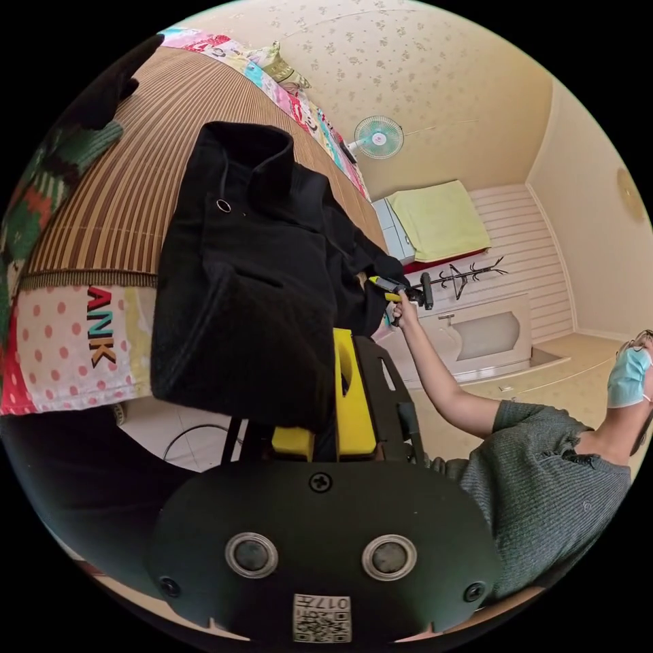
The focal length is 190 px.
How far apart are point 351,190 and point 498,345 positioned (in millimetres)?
2879

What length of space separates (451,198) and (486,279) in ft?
4.20

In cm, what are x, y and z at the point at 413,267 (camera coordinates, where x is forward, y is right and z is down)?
(261.4, 124.9, -97.3)

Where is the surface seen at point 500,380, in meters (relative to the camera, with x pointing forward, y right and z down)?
(1.446, 1.715, 0.479)

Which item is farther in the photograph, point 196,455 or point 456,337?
point 456,337

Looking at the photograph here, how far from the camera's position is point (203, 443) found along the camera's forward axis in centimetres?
74.7

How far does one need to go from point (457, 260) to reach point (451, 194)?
39.53 inches

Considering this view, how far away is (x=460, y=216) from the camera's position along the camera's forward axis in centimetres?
200.3

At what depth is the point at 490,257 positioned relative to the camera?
2134 mm

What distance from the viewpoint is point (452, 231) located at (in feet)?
6.83

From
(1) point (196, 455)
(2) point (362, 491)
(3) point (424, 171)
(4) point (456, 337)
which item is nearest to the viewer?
(2) point (362, 491)

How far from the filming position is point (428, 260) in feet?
7.40

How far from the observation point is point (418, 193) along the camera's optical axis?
7.013 feet

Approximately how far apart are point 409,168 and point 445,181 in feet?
2.33

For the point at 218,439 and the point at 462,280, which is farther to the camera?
the point at 462,280

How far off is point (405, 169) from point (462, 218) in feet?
3.34

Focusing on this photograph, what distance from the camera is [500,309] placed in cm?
212.9

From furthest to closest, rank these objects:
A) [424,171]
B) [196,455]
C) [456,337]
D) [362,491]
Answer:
[456,337]
[424,171]
[196,455]
[362,491]

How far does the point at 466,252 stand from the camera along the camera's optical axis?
2071 millimetres

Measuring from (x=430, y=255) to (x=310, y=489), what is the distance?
9.131 ft

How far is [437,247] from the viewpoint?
218.5cm

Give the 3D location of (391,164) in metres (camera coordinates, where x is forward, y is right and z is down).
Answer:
(1.725, 0.745, -2.042)

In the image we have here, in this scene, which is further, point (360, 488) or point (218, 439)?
point (218, 439)
